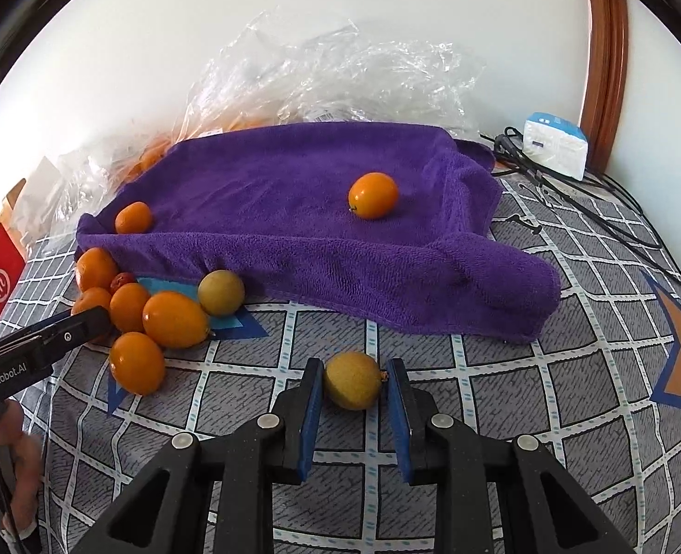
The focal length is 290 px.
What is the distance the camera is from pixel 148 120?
0.401 meters

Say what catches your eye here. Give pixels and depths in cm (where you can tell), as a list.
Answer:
- purple towel [303, 220]: 20.3 cm
- red box [0, 276]
- small yellow-green fruit [352, 380]: 10.1 cm

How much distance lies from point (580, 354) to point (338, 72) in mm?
402

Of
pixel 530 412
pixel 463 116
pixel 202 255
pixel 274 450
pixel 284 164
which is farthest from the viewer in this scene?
pixel 463 116

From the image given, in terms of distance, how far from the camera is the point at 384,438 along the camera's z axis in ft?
0.329

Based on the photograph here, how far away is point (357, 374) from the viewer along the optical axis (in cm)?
10.2

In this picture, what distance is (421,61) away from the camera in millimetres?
261

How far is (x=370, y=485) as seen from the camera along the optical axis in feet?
0.287

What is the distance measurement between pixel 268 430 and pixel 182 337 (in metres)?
0.089

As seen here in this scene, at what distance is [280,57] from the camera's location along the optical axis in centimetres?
31.5

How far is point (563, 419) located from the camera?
0.288 ft

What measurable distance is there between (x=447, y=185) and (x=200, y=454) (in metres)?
0.194

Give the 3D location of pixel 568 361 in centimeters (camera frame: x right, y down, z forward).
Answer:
(11.4, 4.1, 10.5)

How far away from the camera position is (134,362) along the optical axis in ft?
0.362

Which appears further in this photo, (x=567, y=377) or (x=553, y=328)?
(x=553, y=328)

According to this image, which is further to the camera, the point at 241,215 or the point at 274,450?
the point at 241,215

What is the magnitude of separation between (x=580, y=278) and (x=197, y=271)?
9.76 inches

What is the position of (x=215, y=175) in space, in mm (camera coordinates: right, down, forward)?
(-142, -116, 288)
